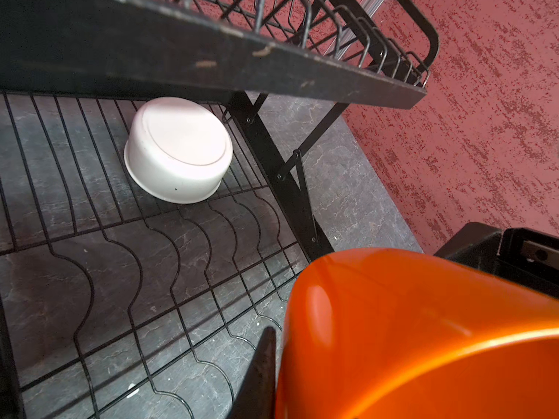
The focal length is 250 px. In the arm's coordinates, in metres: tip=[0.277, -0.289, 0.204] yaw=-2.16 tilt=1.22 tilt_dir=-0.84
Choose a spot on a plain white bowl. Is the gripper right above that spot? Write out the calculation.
Plain white bowl: at (179, 144)
Spot straight below the gripper: (173, 377)
Error right in the picture ≈ -0.059 m (measured parallel to the ground, though from here the point appears right of the landing spot)
Error up in the picture ≈ 0.175 m
Picture right, in the arm's axes = (cos(yaw), sin(yaw)) = (cos(-2.16), sin(-2.16)) = (-0.556, -0.831)
Picture up, in the arm's axes = (-sin(yaw), cos(yaw)) = (0.831, -0.556)
Move = error right × picture right + error up × picture up = -0.059 × (-0.556, -0.831) + 0.175 × (0.831, -0.556) = (0.178, -0.048) m
New position = tip + move = (0.277, -0.289) + (0.178, -0.048) = (0.455, -0.337) m
Length of the move = √(0.178² + (-0.048)²) = 0.184 m
Lined up (within 0.02 m)? 0.184 ≥ 0.02, so no
